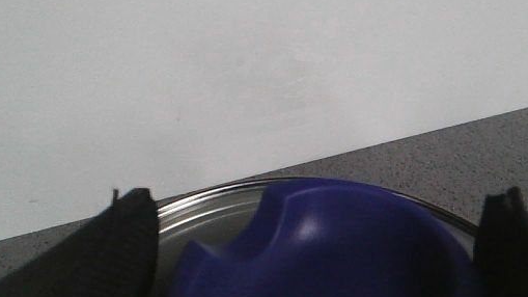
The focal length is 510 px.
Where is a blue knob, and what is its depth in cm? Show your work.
Pixel: (340, 266)
Opposite edges: (177, 265), (471, 265)
Apparent span = 471 - 177 = 294 px
Physical span ≈ 5.6 cm
Depth = focal length × physical span / apparent span = 510 × 5.6 / 294 = 9.7 cm
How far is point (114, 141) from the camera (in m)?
0.354
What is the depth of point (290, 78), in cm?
39.2
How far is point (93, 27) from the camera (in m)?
0.314
